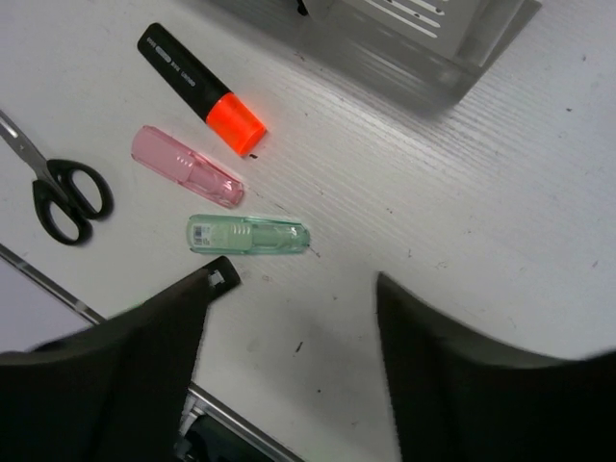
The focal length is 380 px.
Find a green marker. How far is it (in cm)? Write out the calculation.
Position in the image: (218, 235)
Endpoints: (187, 234), (308, 234)
Span in pixels = 308 - 187 = 121 px
Real span ≈ 8.4 cm
Depth = focal length × real span / span in pixels = 380 × 8.4 / 121 = 26.4 cm
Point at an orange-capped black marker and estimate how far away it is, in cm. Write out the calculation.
Position in the image: (218, 108)
Endpoints: (145, 33), (255, 144)
Span in pixels = √((255 - 145)² + (144 - 33)²) = 156 px
Real span ≈ 10.6 cm
Depth = focal length × real span / span in pixels = 380 × 10.6 / 156 = 25.8 cm
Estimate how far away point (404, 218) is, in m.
0.244
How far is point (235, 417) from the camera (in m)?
0.295
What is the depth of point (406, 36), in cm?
21.0
